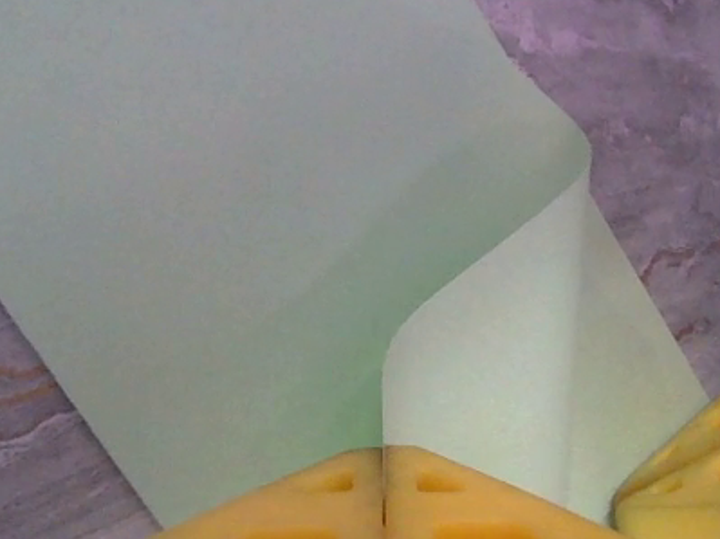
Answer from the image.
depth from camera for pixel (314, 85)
11.9 cm.

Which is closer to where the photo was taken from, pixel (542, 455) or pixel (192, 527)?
Pixel (192, 527).

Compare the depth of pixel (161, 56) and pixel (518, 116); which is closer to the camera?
Pixel (161, 56).

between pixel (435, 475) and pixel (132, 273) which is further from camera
Pixel (132, 273).

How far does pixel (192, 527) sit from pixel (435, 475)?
2.8 cm.

